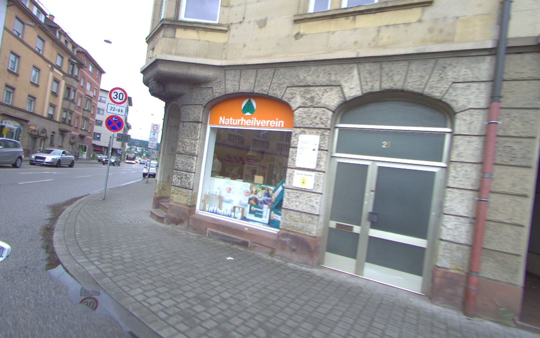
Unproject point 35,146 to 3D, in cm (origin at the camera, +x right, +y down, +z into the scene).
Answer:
(-2971, -370, 3491)

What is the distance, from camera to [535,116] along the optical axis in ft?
12.3

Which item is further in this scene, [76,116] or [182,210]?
[76,116]

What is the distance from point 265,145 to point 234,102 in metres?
9.11

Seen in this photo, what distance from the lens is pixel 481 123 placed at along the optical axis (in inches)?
159

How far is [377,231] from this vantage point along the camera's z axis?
192 inches

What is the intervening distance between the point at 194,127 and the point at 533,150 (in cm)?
613

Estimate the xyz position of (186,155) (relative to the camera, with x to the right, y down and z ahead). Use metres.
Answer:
(-2.02, -0.49, 6.67)

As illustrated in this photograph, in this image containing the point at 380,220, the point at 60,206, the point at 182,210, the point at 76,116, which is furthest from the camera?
the point at 76,116

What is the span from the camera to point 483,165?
4010 millimetres

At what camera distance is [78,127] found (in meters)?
45.3

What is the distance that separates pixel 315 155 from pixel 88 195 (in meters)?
9.88

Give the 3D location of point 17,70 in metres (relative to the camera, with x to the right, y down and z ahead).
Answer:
(-26.08, -10.42, 28.48)

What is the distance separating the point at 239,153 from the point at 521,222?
736 inches

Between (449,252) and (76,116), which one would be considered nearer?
(449,252)

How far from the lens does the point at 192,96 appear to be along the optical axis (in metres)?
6.66

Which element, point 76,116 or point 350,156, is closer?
point 350,156

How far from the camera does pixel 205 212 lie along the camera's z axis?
663cm

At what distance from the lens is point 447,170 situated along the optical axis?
175 inches

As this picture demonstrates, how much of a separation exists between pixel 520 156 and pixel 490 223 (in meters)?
0.97

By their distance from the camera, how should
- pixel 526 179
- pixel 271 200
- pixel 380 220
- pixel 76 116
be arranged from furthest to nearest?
1. pixel 76 116
2. pixel 271 200
3. pixel 380 220
4. pixel 526 179

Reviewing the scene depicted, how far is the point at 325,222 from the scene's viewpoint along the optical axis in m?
5.30

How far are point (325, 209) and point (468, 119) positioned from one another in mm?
2638
